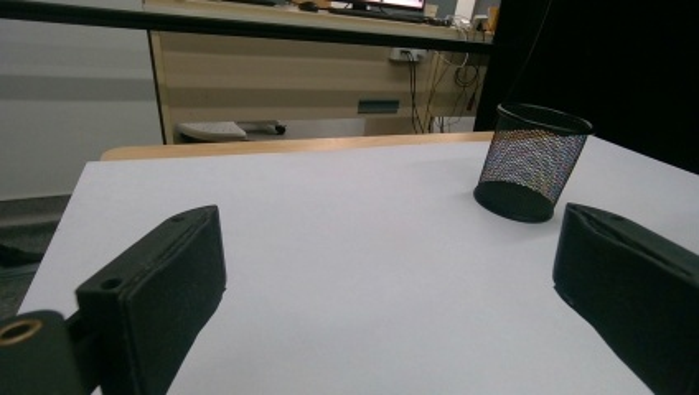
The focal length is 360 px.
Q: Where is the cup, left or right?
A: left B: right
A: B
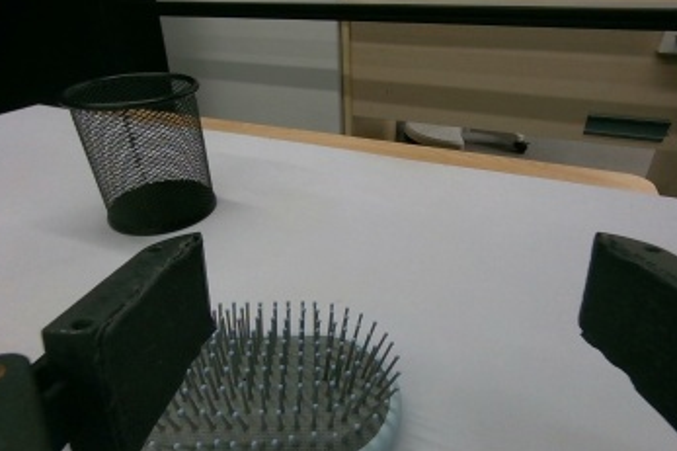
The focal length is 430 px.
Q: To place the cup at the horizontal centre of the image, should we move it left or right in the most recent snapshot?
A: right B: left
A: A
